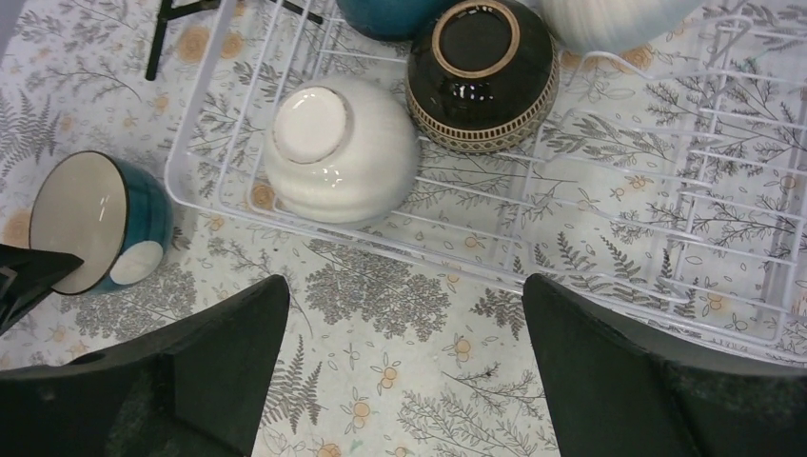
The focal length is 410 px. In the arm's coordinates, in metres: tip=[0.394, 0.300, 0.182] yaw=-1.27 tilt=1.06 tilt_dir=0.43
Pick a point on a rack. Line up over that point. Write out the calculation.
Rack: pixel (488, 207)
Spot straight below the gripper: (458, 294)
Offset right in the picture ≈ 0.026 m
Offset up in the picture ≈ 0.067 m
Picture right, in the arm's axes = (cos(yaw), sin(yaw)) = (cos(-1.27), sin(-1.27)) = (0.296, -0.955)
Picture up, in the arm's axes = (-sin(yaw), cos(yaw)) = (0.955, 0.296)
Move = offset right * picture right + offset up * picture up = 0.026 * (0.296, -0.955) + 0.067 * (0.955, 0.296) = (0.072, -0.005) m
Target = tip + move = (0.394, 0.300) + (0.072, -0.005) = (0.466, 0.295) m
Distance to move = sqrt(0.072^2 + (-0.005)^2) = 0.072 m
Lined up to begin with (within 0.02 m)? 0.072 >= 0.02, so no
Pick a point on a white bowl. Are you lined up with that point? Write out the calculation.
White bowl: pixel (340, 148)
Spot straight below the gripper: (458, 294)
Offset right in the picture ≈ -0.061 m
Offset up in the picture ≈ 0.089 m
Picture right, in the arm's axes = (cos(yaw), sin(yaw)) = (cos(-1.27), sin(-1.27)) = (0.296, -0.955)
Picture up, in the arm's axes = (-sin(yaw), cos(yaw)) = (0.955, 0.296)
Move = offset right * picture right + offset up * picture up = -0.061 * (0.296, -0.955) + 0.089 * (0.955, 0.296) = (0.067, 0.085) m
Target = tip + move = (0.394, 0.300) + (0.067, 0.085) = (0.461, 0.385) m
Distance to move = sqrt(0.067^2 + 0.085^2) = 0.108 m
Lined up (within 0.02 m)? 0.108 >= 0.02, so no
